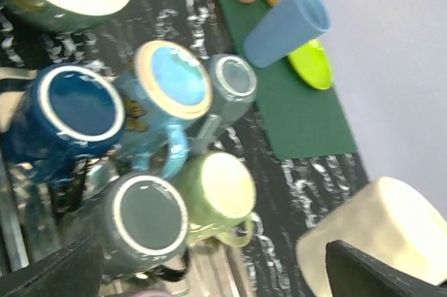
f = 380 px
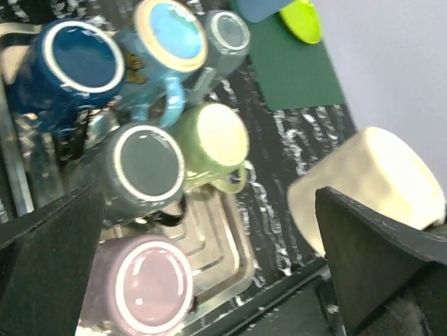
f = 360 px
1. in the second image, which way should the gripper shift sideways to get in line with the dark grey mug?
Left.
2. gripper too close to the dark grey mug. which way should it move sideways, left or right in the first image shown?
Right.
